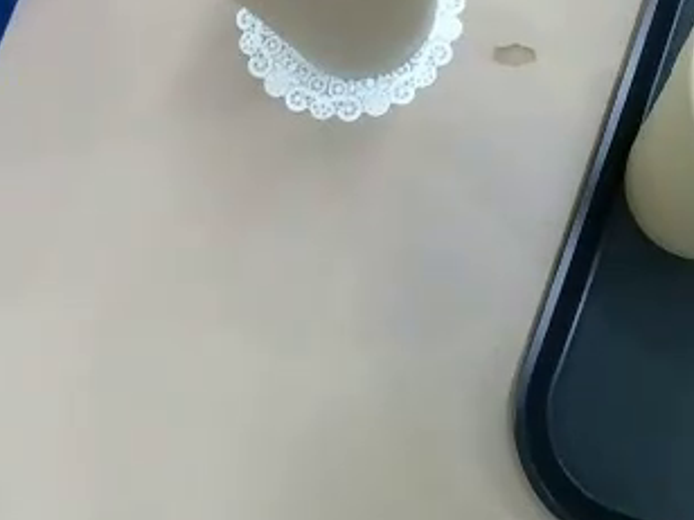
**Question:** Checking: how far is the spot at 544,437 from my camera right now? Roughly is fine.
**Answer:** 31 centimeters.

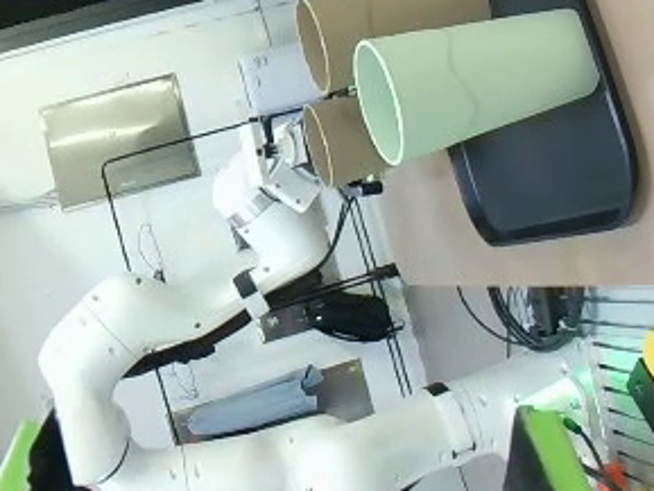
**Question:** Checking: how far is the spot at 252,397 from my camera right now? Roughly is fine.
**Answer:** 402 centimeters.

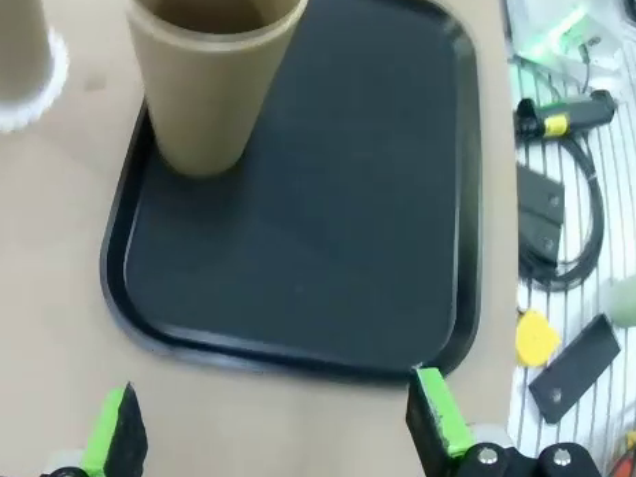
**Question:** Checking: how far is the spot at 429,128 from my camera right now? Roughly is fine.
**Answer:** 39 centimeters.

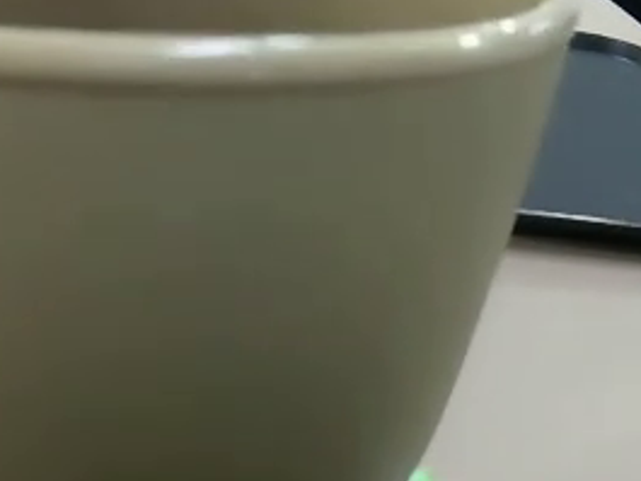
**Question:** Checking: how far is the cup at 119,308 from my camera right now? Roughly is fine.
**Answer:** 6 centimeters.

